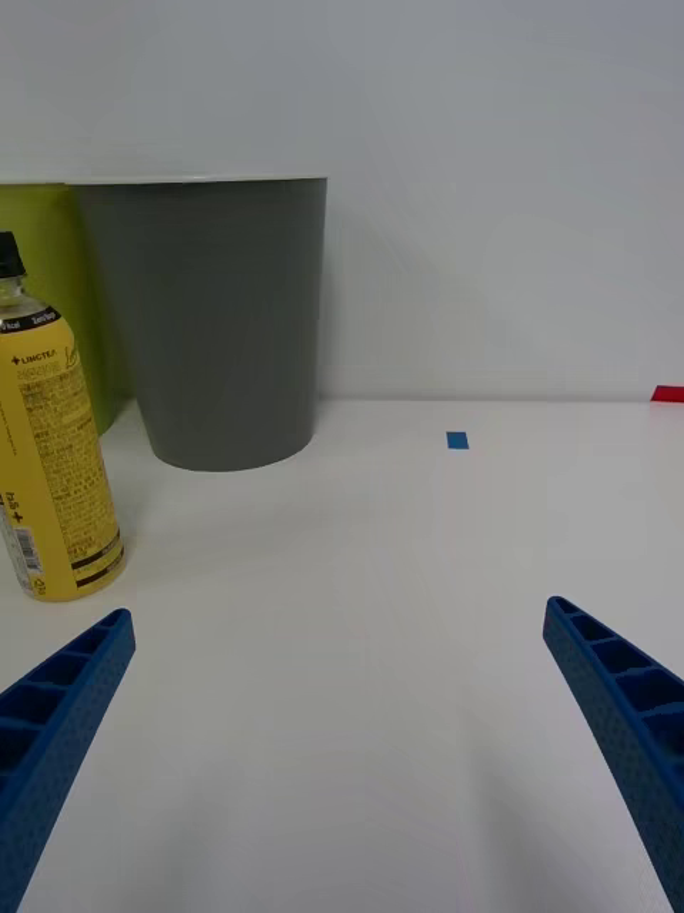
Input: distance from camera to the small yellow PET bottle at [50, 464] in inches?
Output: Depth: 11.7 inches.
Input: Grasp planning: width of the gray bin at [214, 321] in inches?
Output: Just about 6.6 inches.
